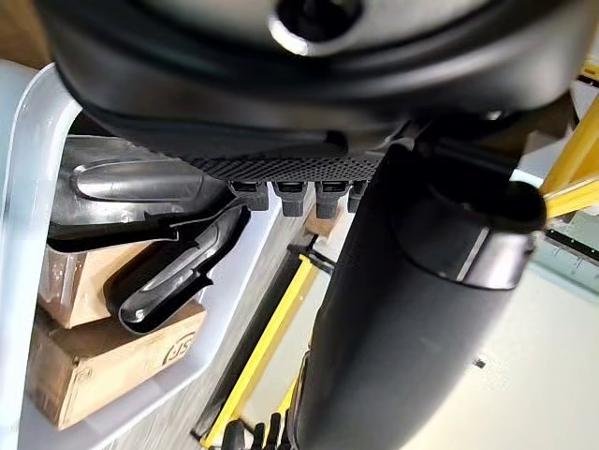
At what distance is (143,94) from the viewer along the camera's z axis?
0.051 metres

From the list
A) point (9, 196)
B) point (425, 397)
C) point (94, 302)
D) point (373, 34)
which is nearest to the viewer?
point (373, 34)

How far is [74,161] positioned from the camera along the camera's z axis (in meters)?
0.291

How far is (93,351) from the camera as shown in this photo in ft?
1.327

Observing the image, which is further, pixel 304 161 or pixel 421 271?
pixel 304 161

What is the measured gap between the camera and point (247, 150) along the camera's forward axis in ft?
0.216

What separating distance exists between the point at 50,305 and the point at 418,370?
1.744 feet

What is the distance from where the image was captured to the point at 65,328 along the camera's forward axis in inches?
15.77

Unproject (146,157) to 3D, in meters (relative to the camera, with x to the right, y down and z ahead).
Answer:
(-0.209, -0.100, 0.352)

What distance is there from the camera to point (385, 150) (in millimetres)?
64

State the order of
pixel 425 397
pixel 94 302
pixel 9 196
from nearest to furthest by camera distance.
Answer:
pixel 425 397 < pixel 9 196 < pixel 94 302

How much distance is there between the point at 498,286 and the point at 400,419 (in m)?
0.041

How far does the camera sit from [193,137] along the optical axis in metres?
0.060

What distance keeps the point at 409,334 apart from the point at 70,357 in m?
0.507

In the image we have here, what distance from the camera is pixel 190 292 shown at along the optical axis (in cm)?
52.1

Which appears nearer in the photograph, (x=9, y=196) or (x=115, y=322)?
(x=9, y=196)

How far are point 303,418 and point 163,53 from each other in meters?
0.095

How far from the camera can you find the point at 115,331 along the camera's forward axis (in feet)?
1.457

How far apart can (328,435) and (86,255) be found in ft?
1.401

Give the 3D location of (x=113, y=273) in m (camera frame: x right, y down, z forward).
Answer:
(-0.294, 0.053, 0.415)

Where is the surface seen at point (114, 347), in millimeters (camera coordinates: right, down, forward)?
(-305, 168, 431)

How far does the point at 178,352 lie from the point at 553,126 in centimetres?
70.7

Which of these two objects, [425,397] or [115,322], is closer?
[425,397]
